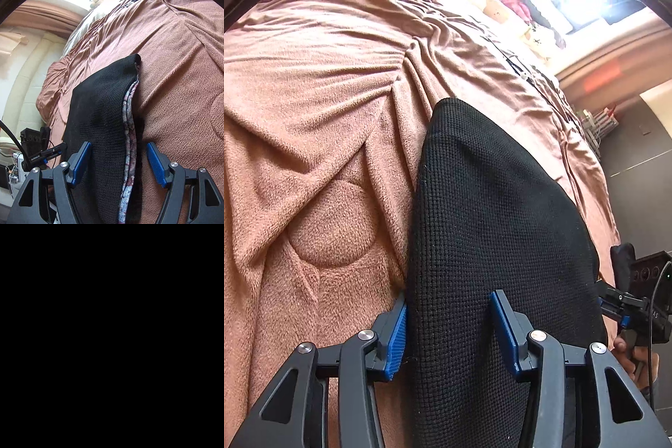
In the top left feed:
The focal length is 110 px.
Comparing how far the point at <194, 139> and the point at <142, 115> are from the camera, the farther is the point at <142, 115>.
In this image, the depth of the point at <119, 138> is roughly 4.3 inches.
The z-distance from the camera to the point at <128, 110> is 4.3 inches.
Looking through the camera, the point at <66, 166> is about 2.9 inches away.
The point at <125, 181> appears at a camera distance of 3.6 inches.
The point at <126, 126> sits 4.2 inches from the camera.
